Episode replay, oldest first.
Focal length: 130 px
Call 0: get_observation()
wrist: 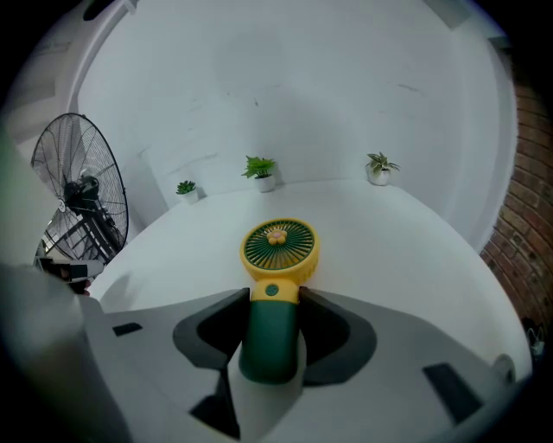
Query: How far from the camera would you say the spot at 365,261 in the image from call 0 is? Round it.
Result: 14 cm
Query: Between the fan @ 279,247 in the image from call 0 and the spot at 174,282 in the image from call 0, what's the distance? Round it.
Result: 17 cm
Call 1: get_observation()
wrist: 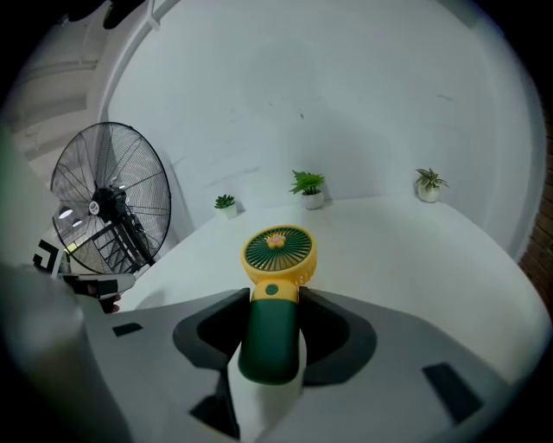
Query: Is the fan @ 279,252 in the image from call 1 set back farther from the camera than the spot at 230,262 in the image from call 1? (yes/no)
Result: no
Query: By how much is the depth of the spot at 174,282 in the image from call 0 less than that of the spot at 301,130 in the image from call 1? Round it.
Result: 15 cm
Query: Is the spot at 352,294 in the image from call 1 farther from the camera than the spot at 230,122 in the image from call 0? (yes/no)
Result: no
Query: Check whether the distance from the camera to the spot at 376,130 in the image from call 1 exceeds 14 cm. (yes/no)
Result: yes
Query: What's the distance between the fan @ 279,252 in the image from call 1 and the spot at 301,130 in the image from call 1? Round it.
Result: 34 cm
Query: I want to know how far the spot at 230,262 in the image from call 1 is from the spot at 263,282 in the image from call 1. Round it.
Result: 16 cm
